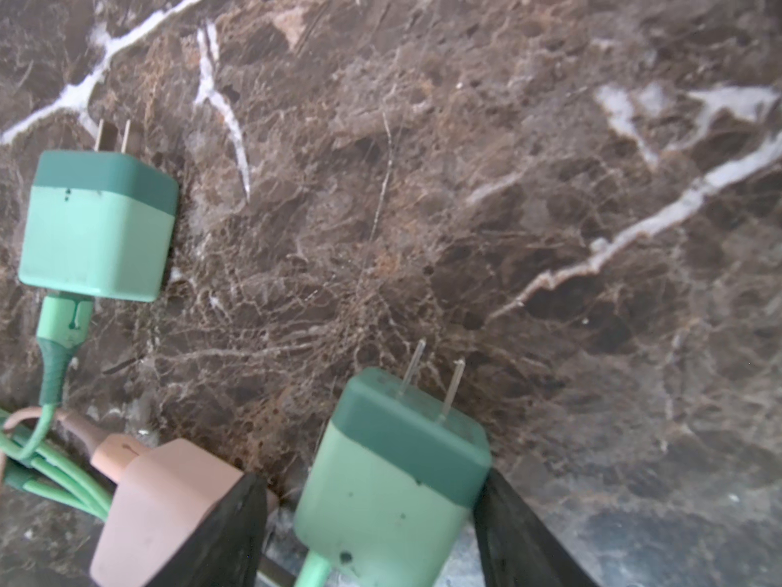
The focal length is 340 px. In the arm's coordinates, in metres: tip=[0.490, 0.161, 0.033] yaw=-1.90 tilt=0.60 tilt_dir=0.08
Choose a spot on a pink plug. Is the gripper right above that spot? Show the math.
Pink plug: at (161, 508)
Going straight down, the gripper lands at: (366, 487)
Offset right in the picture ≈ -0.060 m
Offset up in the picture ≈ -0.009 m
Picture right, in the arm's axes = (cos(yaw), sin(yaw)) = (cos(-1.90), sin(-1.90)) = (-0.323, -0.946)
Picture up, in the arm's axes = (-sin(yaw), cos(yaw)) = (0.946, -0.323)
Move = offset right * picture right + offset up * picture up = -0.060 * (-0.323, -0.946) + (-0.009) * (0.946, -0.323) = (0.011, 0.060) m
Goal = tip + move = (0.490, 0.161) + (0.011, 0.060) = (0.501, 0.221) m
Length of the move = sqrt(0.011^2 + 0.060^2) = 0.061 m
Lined up (within 0.02 m)? 0.061 >= 0.02, so no
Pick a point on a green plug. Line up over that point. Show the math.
Green plug: at (399, 455)
Going straight down, the gripper lands at: (366, 487)
Offset right in the picture ≈ 0.012 m
Offset up in the picture ≈ 0.012 m
Picture right, in the arm's axes = (cos(yaw), sin(yaw)) = (cos(-1.90), sin(-1.90)) = (-0.323, -0.946)
Picture up, in the arm's axes = (-sin(yaw), cos(yaw)) = (0.946, -0.323)
Move = offset right * picture right + offset up * picture up = 0.012 * (-0.323, -0.946) + 0.012 * (0.946, -0.323) = (0.007, -0.015) m
Goal = tip + move = (0.490, 0.161) + (0.007, -0.015) = (0.497, 0.146) m
Length of the move = sqrt(0.007^2 + (-0.015)^2) = 0.017 m
Lined up before the move (within 0.02 m)? 0.017 < 0.02, so yes
